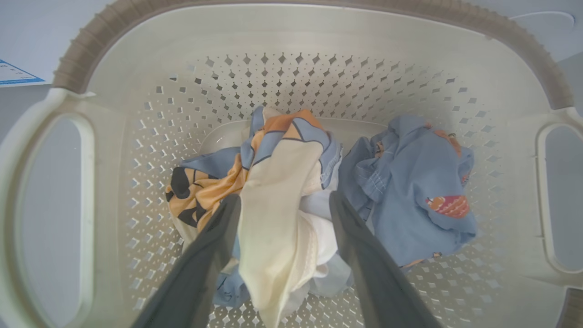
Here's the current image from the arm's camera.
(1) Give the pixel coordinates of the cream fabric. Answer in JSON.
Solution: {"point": [284, 201]}
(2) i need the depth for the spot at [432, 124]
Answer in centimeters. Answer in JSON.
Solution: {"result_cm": 19.9}
